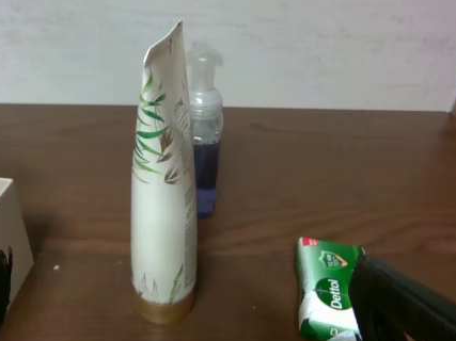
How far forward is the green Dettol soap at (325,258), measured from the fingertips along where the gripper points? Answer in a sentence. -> The along-axis distance from the fingertips to the green Dettol soap at (325,258) works out to 0.157 m.
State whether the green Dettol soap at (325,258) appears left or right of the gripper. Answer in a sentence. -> The lateral correction needed for the green Dettol soap at (325,258) is to the right.
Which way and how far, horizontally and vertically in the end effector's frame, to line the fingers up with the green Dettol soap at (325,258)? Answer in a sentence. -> The alignment correction needed for the green Dettol soap at (325,258) in the gripper's own frame is 0.123 m right and 0.130 m down.
